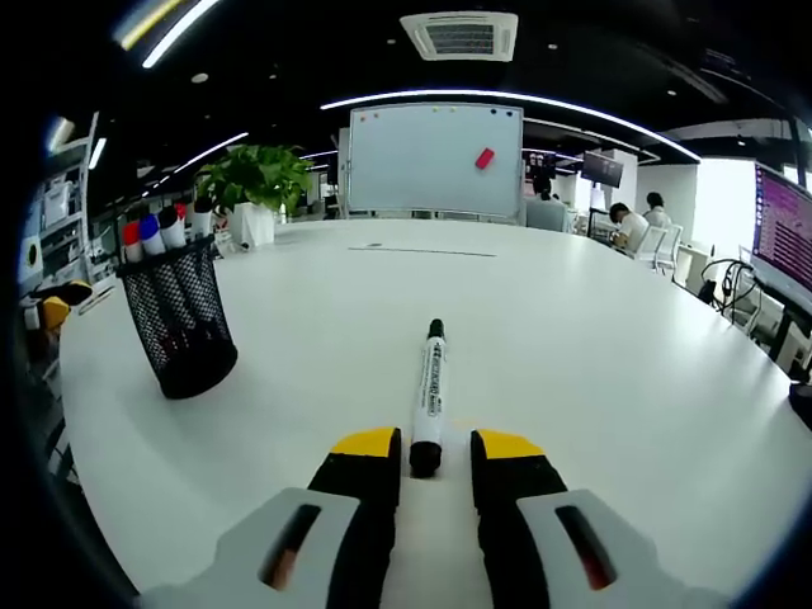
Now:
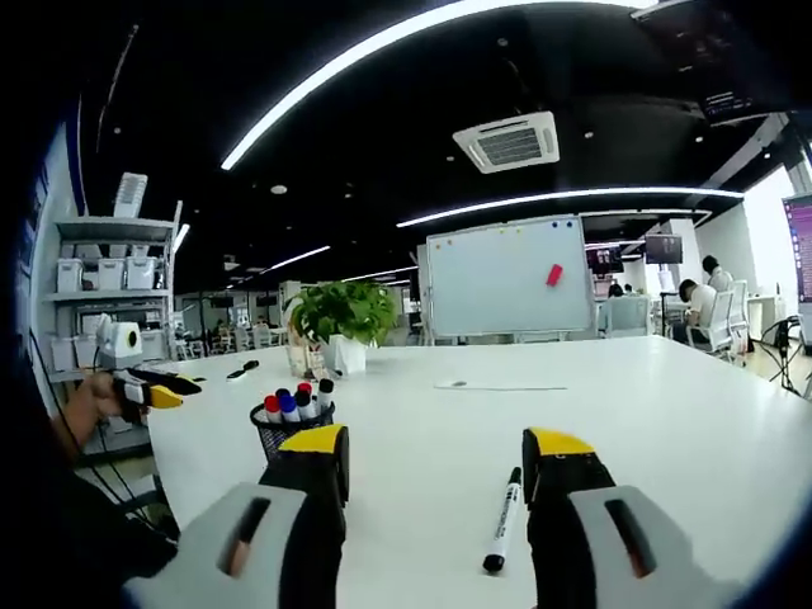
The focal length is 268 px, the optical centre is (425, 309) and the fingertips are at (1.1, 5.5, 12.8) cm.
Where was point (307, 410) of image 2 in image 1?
[172, 233]
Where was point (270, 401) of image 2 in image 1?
[133, 233]
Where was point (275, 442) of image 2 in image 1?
[141, 296]
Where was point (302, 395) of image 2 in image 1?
[168, 215]
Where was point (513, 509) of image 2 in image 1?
[448, 370]
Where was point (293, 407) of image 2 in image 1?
[155, 232]
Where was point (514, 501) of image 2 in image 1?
[444, 361]
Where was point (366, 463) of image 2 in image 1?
[266, 330]
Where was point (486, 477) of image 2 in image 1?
[402, 332]
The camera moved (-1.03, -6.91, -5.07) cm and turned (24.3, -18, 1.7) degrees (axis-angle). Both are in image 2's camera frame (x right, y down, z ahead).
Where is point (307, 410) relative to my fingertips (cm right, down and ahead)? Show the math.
Match in image 1: (172, 233)
Lens distortion: too large to triangulate
Depth by eye ≈ 20.0 cm
Right of the camera ≈ -10.0 cm
Down from the camera ≈ 8.6 cm
From the fingertips = (right, down, depth) - fingertips = (-10.0, 8.6, 20.0) - (1.1, 5.5, 12.8) = (-11.1, 3.1, 7.2) cm
Would closing now pinch that exact spot? no
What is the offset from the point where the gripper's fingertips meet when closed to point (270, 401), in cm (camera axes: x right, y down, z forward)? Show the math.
Match in image 1: (133, 233)
Lens distortion: too large to triangulate
Depth by eye ≈ 18.4 cm
Right of the camera ≈ -12.7 cm
Down from the camera ≈ 7.6 cm
From the fingertips = (right, down, depth) - fingertips = (-12.7, 7.6, 18.4) - (1.1, 5.5, 12.8) = (-13.8, 2.1, 5.6) cm
Would closing now pinch that exact spot? no
